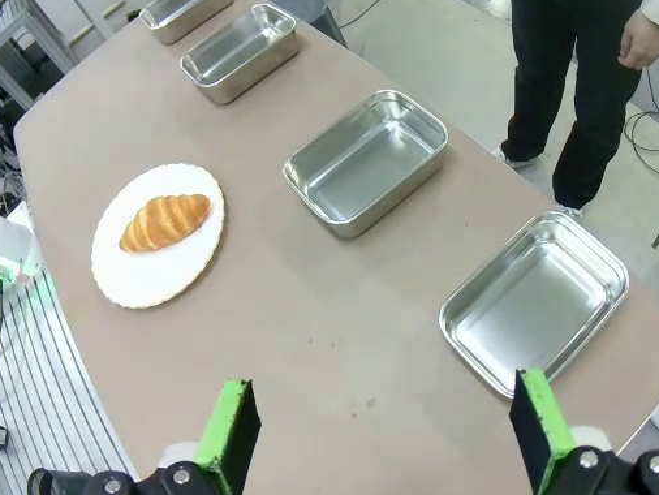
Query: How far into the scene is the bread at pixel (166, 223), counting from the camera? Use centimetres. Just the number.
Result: 58.7
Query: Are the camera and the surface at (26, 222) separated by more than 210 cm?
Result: No.
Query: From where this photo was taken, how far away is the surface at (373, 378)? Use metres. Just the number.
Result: 0.480
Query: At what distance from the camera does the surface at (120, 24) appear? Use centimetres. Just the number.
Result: 221.8
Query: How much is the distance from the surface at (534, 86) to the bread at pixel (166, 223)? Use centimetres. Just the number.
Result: 103.4
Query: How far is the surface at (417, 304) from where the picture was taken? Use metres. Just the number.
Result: 0.503
